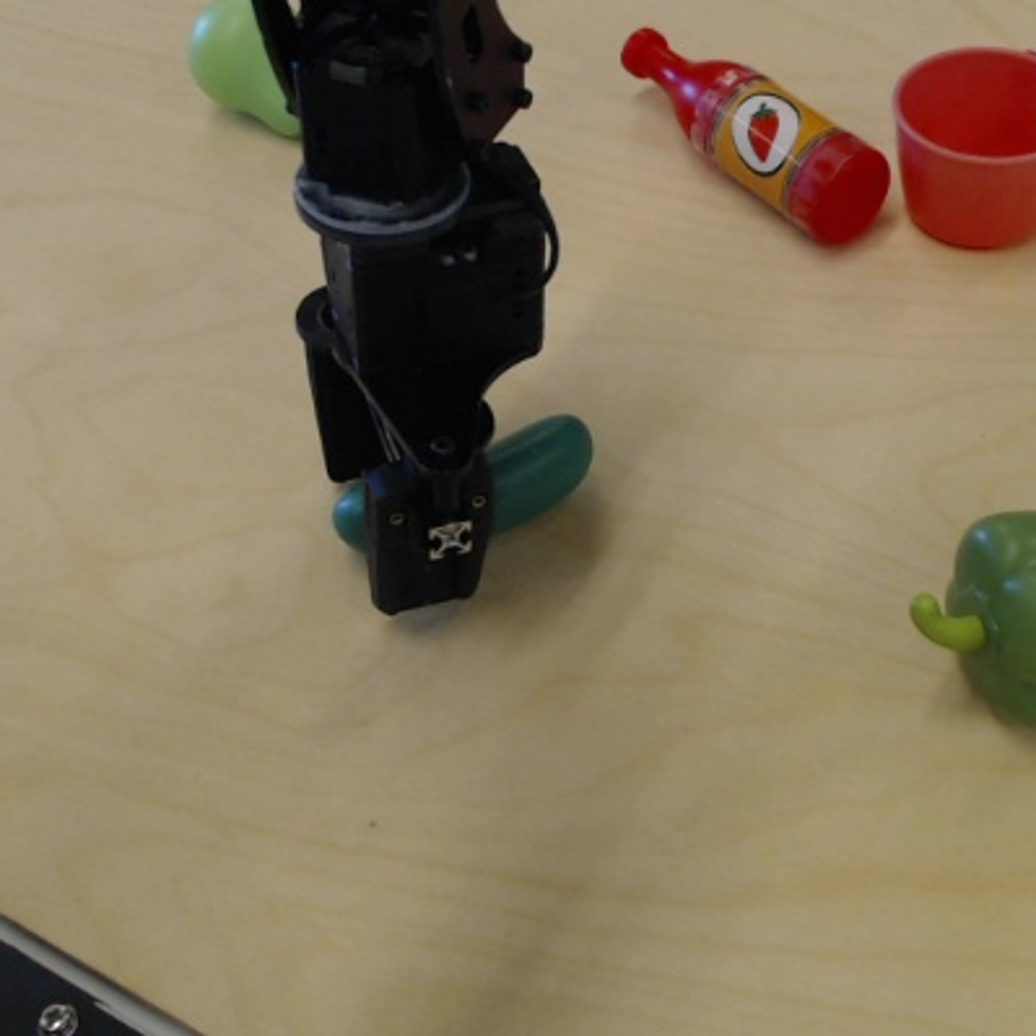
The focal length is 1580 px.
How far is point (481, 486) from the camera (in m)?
0.38
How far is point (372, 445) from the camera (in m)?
0.45
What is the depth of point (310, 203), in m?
0.35
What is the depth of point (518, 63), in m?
0.36
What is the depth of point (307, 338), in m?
0.42
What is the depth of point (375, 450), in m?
0.45
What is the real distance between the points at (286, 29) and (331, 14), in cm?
2.0
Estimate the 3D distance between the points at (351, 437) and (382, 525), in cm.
7.4
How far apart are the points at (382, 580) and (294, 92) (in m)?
0.12
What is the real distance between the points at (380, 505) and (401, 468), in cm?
1.0
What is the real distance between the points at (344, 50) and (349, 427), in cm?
13.3
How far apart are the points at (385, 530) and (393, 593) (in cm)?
2.6
